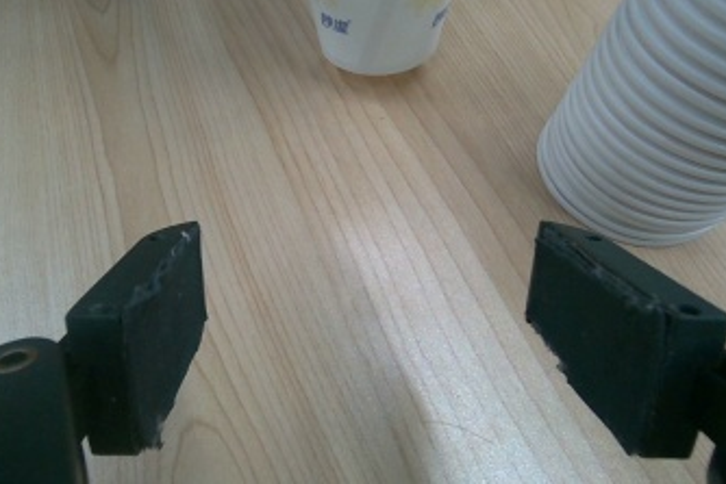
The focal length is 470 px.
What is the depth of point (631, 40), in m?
0.137
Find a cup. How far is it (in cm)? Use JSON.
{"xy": [379, 1], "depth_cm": 17.4}
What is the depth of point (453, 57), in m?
0.227
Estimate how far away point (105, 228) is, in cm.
18.1
